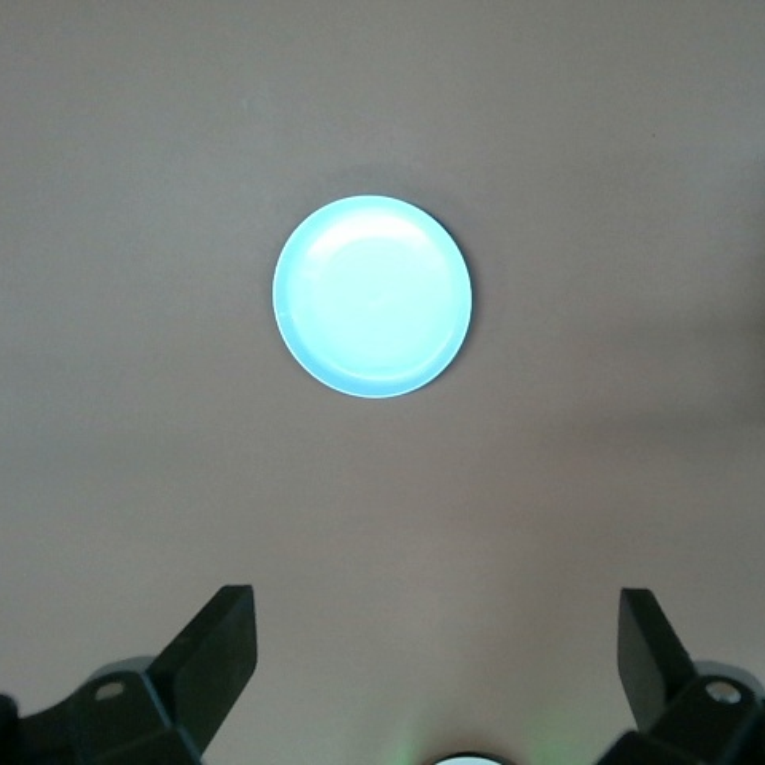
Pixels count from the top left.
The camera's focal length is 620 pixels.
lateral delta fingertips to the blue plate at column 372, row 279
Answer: Left 8.6 centimeters.
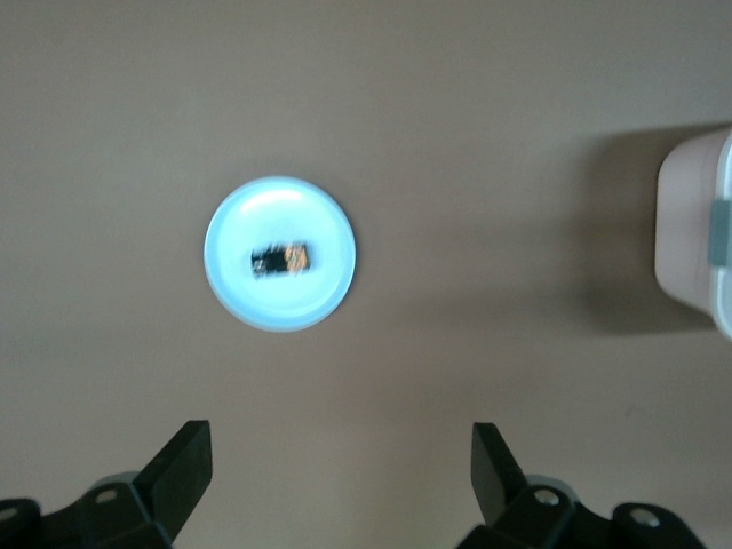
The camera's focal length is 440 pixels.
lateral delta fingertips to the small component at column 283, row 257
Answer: Left 9.7 centimeters.
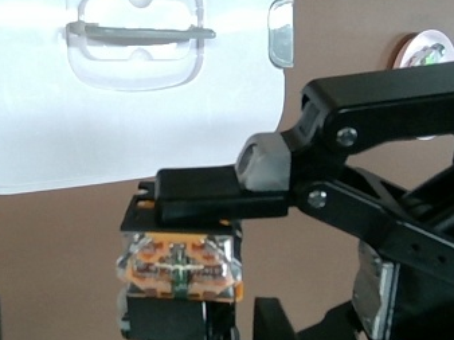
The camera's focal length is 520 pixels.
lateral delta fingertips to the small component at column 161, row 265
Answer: Right 1.1 centimeters.
